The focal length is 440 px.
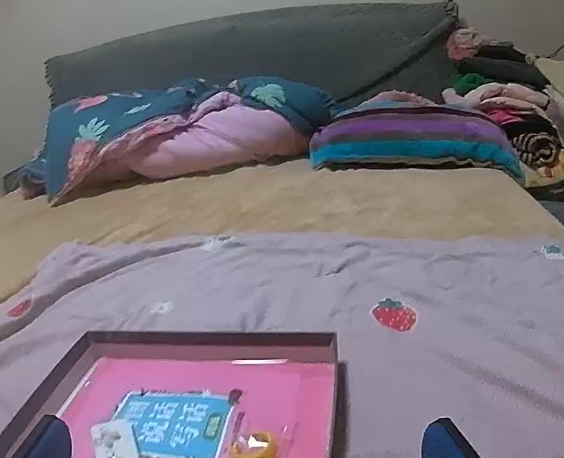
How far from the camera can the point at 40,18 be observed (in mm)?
2221

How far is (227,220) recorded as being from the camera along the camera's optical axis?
95.5 centimetres

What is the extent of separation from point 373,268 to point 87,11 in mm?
2418

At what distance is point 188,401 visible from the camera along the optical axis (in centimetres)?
41.1

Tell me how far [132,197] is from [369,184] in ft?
2.273

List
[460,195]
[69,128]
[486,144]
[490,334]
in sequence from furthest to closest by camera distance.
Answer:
[69,128] > [486,144] > [460,195] > [490,334]

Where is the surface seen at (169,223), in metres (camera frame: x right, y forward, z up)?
(-0.254, 0.979, 0.016)

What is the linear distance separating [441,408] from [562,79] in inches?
69.99

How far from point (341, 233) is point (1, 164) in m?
2.755

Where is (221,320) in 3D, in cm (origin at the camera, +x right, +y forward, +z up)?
(-7.7, 55.1, -11.6)

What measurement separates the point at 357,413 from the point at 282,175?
95.0 centimetres

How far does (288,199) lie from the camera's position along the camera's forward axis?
1036 millimetres

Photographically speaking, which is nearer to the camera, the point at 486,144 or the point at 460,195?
the point at 460,195

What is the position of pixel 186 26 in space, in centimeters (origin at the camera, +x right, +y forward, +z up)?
(-47.3, 212.0, 108.7)

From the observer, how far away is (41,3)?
2.189 meters

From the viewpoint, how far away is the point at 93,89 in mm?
2158

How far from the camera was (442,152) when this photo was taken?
1.191 metres

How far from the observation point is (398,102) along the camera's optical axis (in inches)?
52.76

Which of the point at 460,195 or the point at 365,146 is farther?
the point at 365,146

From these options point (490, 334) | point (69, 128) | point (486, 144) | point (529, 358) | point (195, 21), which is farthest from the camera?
point (195, 21)

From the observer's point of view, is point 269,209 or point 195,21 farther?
point 195,21

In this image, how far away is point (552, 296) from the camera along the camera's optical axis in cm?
52.1

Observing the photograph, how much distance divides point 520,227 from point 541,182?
836 mm
